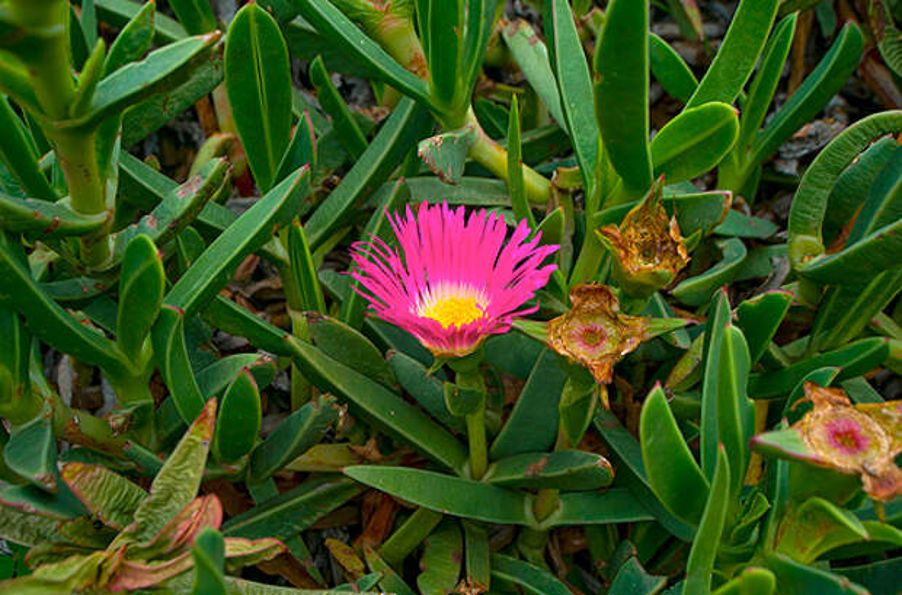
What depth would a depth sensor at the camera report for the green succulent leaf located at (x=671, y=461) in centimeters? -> 31.0 cm.
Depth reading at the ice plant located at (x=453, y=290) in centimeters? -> 36.4 cm.
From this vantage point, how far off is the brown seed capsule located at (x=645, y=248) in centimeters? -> 32.9 cm.
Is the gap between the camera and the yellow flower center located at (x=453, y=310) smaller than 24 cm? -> No.
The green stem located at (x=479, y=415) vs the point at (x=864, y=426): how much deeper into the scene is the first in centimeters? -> 8.3 cm.
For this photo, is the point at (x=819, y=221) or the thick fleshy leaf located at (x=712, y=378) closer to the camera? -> The thick fleshy leaf located at (x=712, y=378).
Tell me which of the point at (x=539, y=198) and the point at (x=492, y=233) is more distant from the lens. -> The point at (x=539, y=198).
